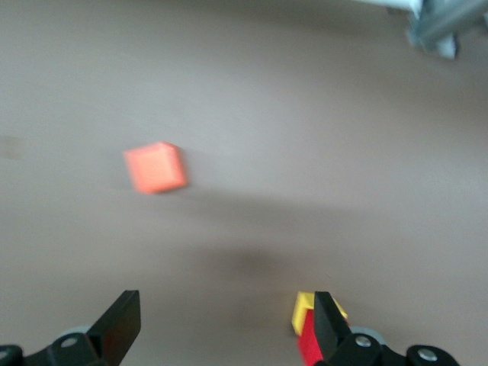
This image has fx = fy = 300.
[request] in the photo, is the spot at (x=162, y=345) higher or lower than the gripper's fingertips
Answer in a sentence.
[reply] The spot at (x=162, y=345) is lower in the photo.
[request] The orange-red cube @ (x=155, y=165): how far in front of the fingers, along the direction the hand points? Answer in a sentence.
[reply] For the fingertips to be even with the orange-red cube @ (x=155, y=165), the arm must advance 18.1 centimetres.
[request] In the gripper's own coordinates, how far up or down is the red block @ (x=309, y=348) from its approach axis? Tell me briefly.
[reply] Go 14.1 centimetres down.
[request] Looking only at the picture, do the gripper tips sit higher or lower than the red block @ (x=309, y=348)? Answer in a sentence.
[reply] The gripper tips are higher in the picture.
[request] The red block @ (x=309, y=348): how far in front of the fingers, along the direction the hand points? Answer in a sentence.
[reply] For the fingertips to be even with the red block @ (x=309, y=348), the arm must advance 16.4 centimetres.
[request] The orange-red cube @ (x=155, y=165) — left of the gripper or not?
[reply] Yes
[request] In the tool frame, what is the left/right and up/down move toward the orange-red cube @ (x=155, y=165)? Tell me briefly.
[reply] Shift 9.5 centimetres left and 7.0 centimetres up.
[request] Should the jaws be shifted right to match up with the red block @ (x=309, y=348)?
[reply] Yes
